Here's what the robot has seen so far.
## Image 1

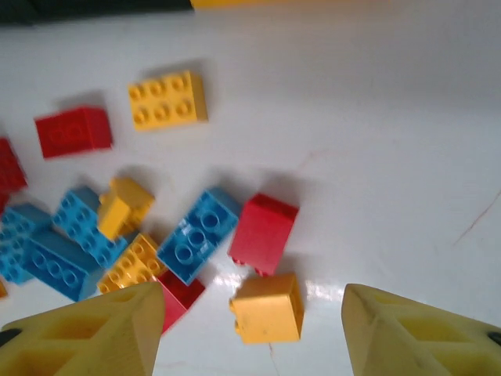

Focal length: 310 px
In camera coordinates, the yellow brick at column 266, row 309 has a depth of 19.2 cm.
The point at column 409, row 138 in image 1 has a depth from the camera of 18.5 cm.
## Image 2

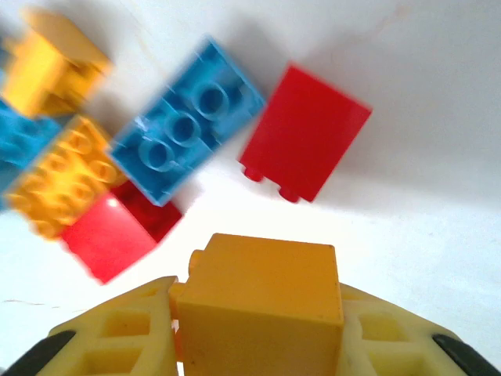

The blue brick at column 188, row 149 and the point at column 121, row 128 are 4.6 cm apart.
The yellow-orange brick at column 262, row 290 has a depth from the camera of 7.7 cm.
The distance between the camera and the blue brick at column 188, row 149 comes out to 12.6 cm.
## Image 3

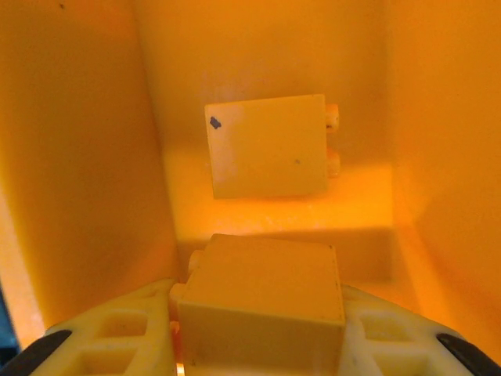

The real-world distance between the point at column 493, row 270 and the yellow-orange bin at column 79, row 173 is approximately 10.6 cm.
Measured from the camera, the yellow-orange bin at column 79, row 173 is 8.5 cm away.
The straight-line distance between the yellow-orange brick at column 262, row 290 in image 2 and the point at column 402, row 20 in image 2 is 11.3 cm.
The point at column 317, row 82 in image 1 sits 19.4 cm from the camera.
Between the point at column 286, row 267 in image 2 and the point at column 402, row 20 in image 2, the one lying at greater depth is the point at column 402, row 20 in image 2.
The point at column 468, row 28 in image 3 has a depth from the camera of 7.0 cm.
